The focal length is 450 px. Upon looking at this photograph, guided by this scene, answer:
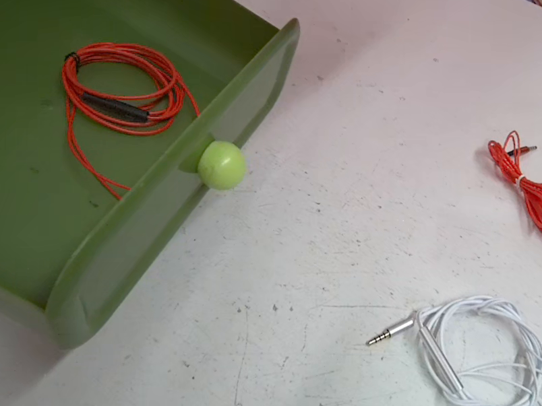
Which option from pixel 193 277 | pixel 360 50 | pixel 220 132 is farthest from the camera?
pixel 360 50

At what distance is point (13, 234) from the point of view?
237 millimetres

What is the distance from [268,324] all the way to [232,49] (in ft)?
0.553

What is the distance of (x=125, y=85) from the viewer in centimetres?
29.8

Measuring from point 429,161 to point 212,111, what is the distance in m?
0.203

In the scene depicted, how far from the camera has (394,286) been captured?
0.922ft

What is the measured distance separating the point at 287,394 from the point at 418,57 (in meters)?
0.333

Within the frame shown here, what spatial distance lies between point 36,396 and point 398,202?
232 millimetres

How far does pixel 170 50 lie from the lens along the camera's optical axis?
32.1 centimetres

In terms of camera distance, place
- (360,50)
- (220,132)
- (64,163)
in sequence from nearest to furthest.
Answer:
(220,132) < (64,163) < (360,50)

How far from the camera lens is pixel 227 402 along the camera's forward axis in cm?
24.6

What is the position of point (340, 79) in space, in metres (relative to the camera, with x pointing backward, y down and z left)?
(-0.412, -0.107, -0.067)

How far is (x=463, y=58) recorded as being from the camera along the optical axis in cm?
43.7

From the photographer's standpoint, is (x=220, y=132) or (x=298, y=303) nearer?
(x=220, y=132)

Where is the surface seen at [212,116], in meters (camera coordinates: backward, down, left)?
(-0.216, -0.037, 0.023)

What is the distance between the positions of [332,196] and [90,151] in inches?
5.89

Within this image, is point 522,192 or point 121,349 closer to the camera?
point 121,349

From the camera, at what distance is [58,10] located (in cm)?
31.6

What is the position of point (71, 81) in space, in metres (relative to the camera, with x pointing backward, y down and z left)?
(-0.283, -0.063, 0.103)

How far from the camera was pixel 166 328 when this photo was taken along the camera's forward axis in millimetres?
273

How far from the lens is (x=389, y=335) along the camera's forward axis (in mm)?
260

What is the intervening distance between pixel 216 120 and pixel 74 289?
3.45 inches

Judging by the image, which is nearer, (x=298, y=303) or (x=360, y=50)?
(x=298, y=303)
